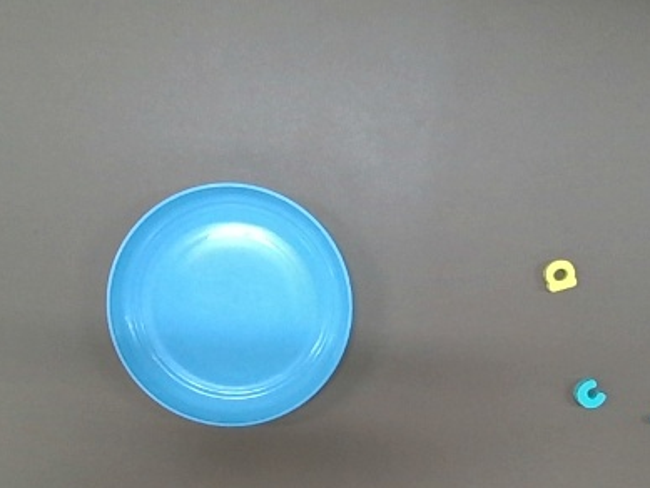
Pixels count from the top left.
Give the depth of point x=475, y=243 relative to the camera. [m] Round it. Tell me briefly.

That's 0.55 meters.

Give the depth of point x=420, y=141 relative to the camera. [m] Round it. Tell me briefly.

That's 0.54 meters.

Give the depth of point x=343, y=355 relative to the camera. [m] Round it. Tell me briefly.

That's 0.55 meters.

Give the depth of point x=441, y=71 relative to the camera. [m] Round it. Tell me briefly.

That's 0.54 meters.

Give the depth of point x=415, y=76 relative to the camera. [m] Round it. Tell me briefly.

That's 0.54 meters.

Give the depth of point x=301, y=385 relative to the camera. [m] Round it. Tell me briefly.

That's 0.53 meters.

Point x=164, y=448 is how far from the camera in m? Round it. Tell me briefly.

The camera is 0.54 meters from point x=164, y=448.

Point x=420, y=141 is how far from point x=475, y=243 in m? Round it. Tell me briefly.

~0.10 meters

